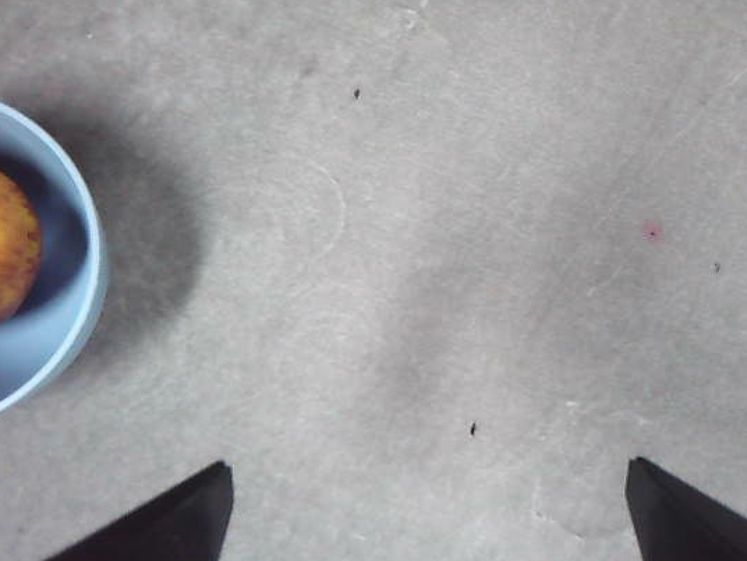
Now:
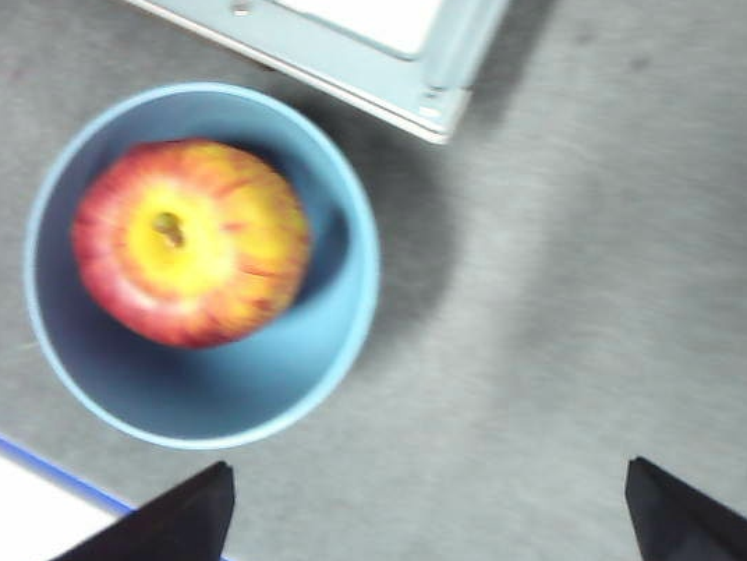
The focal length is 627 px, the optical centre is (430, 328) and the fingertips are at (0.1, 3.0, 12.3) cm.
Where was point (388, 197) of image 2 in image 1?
[130, 203]
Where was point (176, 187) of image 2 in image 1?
out of view
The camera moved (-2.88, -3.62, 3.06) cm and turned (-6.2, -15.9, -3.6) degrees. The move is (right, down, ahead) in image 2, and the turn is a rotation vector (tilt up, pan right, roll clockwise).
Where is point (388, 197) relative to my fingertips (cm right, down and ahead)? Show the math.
Same point in image 1: (130, 203)
Lens distortion: small
Without the rotation = (130, 203) rotated by (6.2, 15.9, 3.6) degrees = (328, 132)
Shift in y = 132 - 197 = -65 px
Pixels from centre = 132 - 328 = -196 px
Depth = (focal length * move down - pixels from centre * move ahead) / shift = (627 * (-3.62) - (-196) * 3.06) / (-65) = (-2269.74 - (-599.76)) / (-65) = -1669.98 / (-65) = 25.7 cm
Right of the camera = (x - centre x) * depth / focal length = (388 - 430) * 25.7 / 627 = -1.7 cm
Down from the camera = (y - centre y) * depth / focal length = (197 - 328) * 25.7 / 627 = -5.4 cm
From the fingertips = (right, down, depth) - fingertips = (-1.7, -5.4, 25.7) - (0.1, 3.0, 12.3) = (-1.8, -8.4, 13.4) cm
Between the fingers? no
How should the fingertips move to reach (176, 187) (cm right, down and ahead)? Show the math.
Same point in image 1: out of view, so can't triangulate
Depth by eye: about 19.8 cm
Right of the camera = (x - centre x) * depth / focal length = (176 - 430) * 19.8 / 627 = -8.0 cm
Down from the camera = (y - centre y) * depth / focal length = (187 - 328) * 19.8 / 627 = -4.5 cm
From the fingertips = (right, down, depth) - fingertips = (-8.0, -4.5, 19.8) - (0.1, 3.0, 12.3) = (-8.1, -7.5, 7.5) cm
Between the fingers? no
